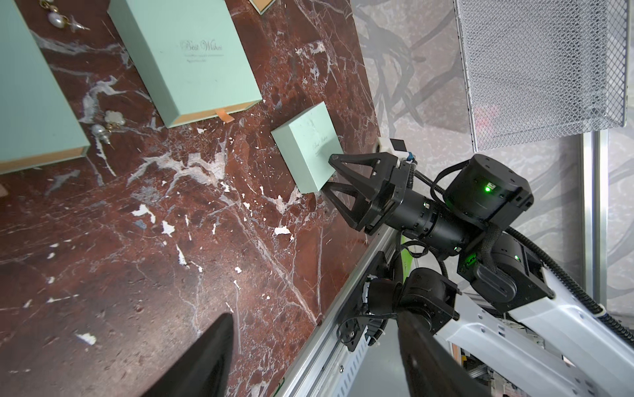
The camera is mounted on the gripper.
by how far is the tiny pale bead earring at pixel (58, 20) above or below the gripper axis in the wrist cam image
In millimeters, please.
121 up
How far to go forward till I'm level with the box at pixel (181, 40) in millimeters? Digits only.
157
How far must the jaws travel forward to reach the level of the tiny pale bead earring at pixel (58, 20) in millimeters? Digits only.
125
Which way must you shift to be aligned with the tiny pale bead earring at pixel (58, 20): left or right?
left
For alignment with the box at pixel (181, 40), how much vertical motion in the tool frame does the gripper need in millimeters?
114 up
